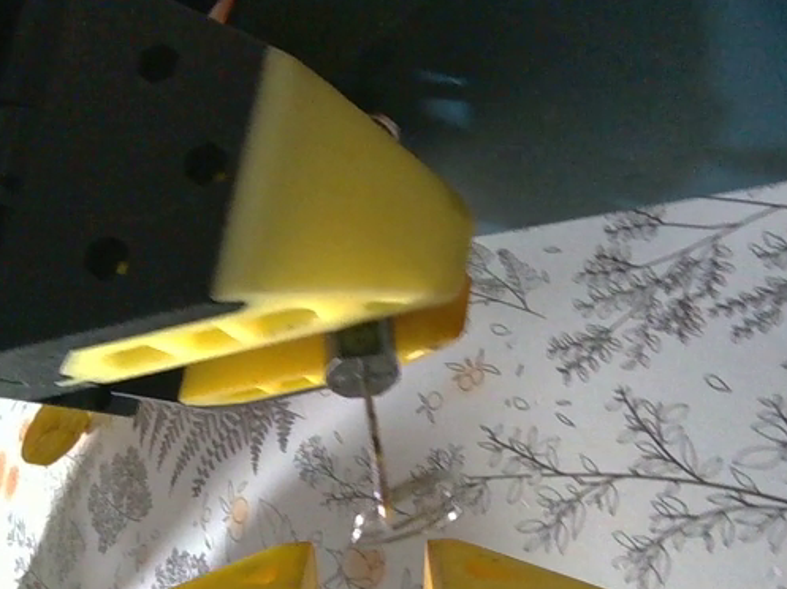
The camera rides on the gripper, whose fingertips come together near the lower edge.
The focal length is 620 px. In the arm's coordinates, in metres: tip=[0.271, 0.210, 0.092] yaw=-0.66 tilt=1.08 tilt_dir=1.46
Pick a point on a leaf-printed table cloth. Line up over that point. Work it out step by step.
Leaf-printed table cloth: pixel (645, 407)
Going straight down, the gripper lands at: (606, 578)
Gap right in the image: about 0.017 m
Gap up in the image: about 0.038 m
Image right, in the arm's axes = (cos(yaw), sin(yaw)) = (cos(-0.66), sin(-0.66)) = (0.790, -0.613)
Image up, in the arm's axes = (-sin(yaw), cos(yaw)) = (0.613, 0.790)
Move = gap right * image right + gap up * image up = 0.017 * (0.790, -0.613) + 0.038 * (0.613, 0.790) = (0.037, 0.020) m
New position = tip + move = (0.271, 0.210) + (0.037, 0.020) = (0.308, 0.230) m
Distance to move = sqrt(0.037^2 + 0.020^2) = 0.042 m
Already lined up (within 0.02 m)? 0.042 >= 0.02, so no
